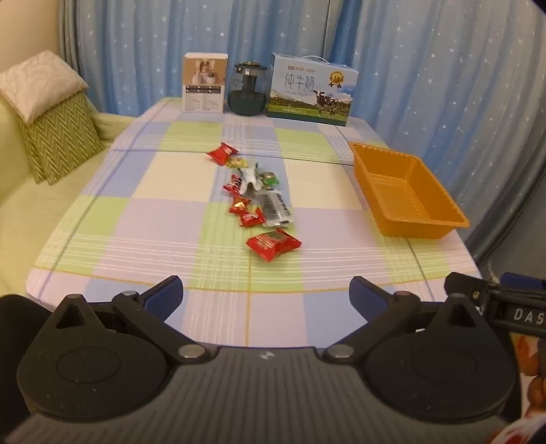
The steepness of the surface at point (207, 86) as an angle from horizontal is 87 deg.
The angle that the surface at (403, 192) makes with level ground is 1 deg.
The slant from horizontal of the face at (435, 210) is 75 deg.
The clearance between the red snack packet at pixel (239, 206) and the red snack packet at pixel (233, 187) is 1.6 cm.
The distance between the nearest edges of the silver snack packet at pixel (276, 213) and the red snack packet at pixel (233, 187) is 2.9 cm.
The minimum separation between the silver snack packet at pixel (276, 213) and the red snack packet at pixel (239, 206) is 1.5 cm.
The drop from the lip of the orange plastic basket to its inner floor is 6.5 cm.
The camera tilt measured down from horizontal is 43 deg.
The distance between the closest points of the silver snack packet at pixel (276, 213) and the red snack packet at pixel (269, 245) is 1.0 cm.
